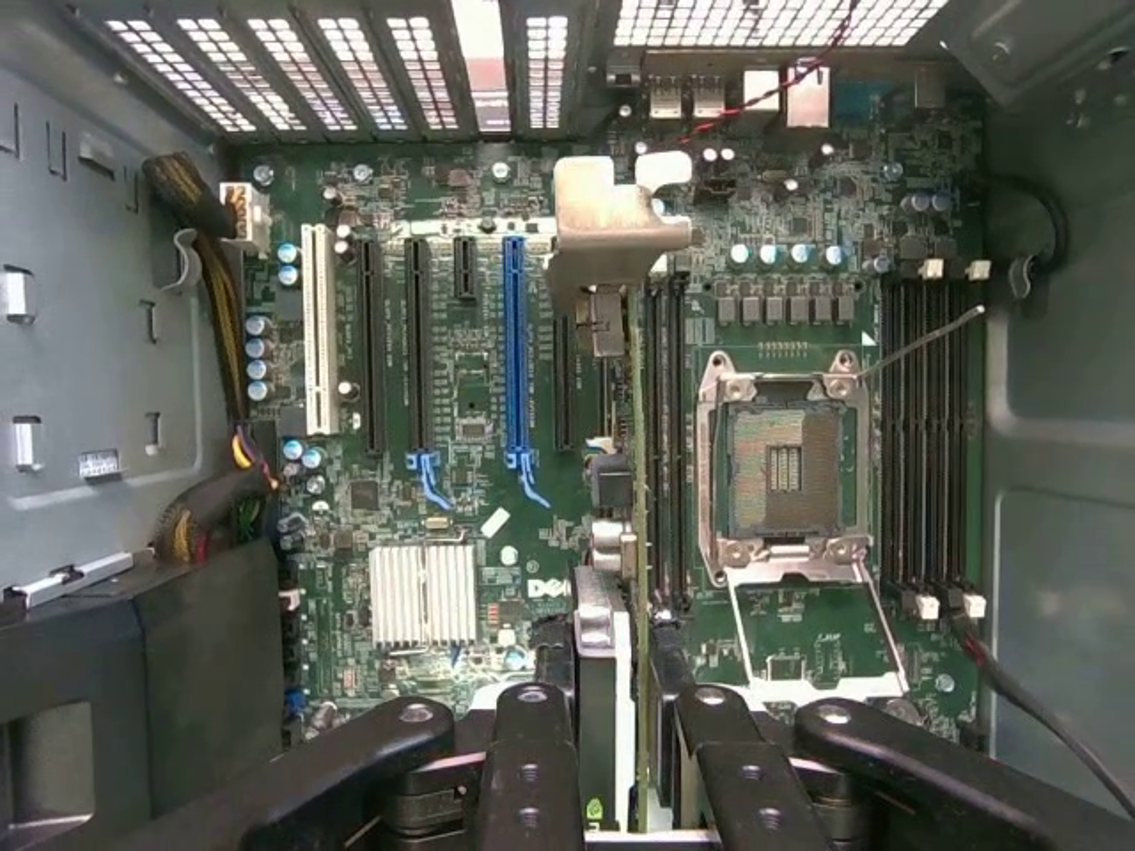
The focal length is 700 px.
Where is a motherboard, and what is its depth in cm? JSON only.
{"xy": [447, 417], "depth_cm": 30.0}
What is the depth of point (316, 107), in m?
0.260
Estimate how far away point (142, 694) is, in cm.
18.8
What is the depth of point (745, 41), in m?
0.257
